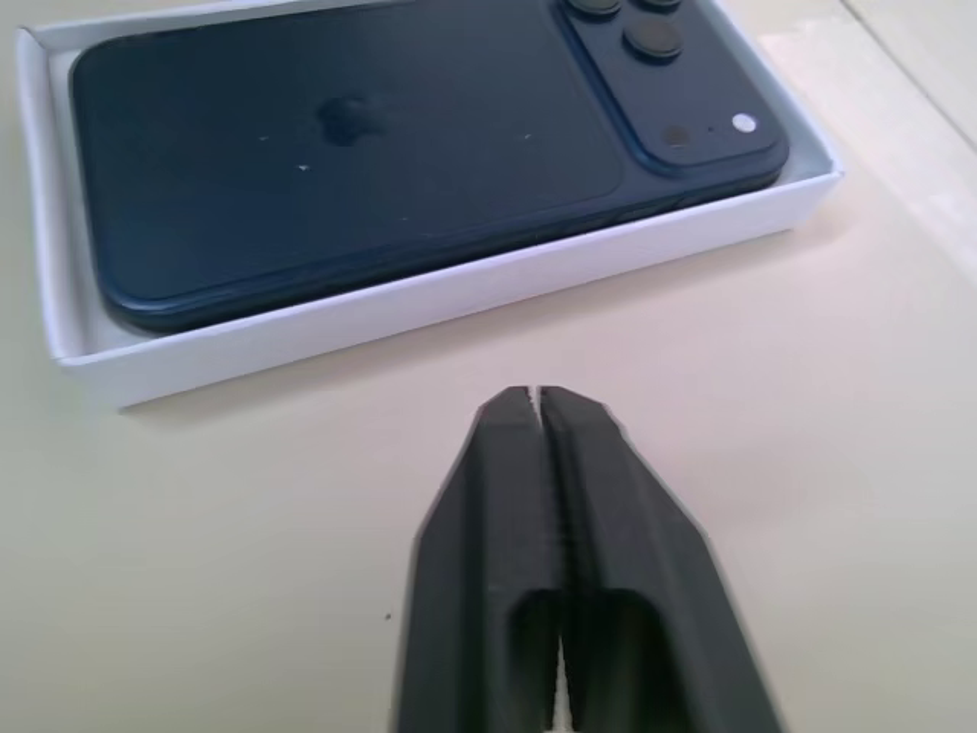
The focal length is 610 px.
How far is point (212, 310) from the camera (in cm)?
12.4
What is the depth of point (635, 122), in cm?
15.6
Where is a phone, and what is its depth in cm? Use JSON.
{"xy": [341, 122], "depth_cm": 14.5}
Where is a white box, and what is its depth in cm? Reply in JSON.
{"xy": [130, 367], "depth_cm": 11.7}
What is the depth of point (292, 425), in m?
0.133
